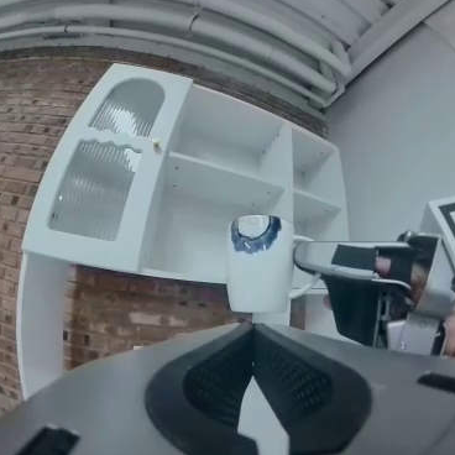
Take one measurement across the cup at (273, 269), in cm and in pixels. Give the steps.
Physical size ≈ 9.7 cm
Edge pixels: (273, 216), (273, 312)
Size in the image = 312 − 216 = 96 px
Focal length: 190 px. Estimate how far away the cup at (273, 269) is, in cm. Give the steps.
Depth = focal length × physical size / size in the image = 190 × 9.7 / 96 = 19.2 cm
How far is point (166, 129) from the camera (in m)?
0.46
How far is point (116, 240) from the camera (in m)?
0.36
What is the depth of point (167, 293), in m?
0.67
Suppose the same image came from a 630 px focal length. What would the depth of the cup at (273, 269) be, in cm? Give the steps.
Depth = focal length × physical size / size in the image = 630 × 9.7 / 96 = 63.7 cm
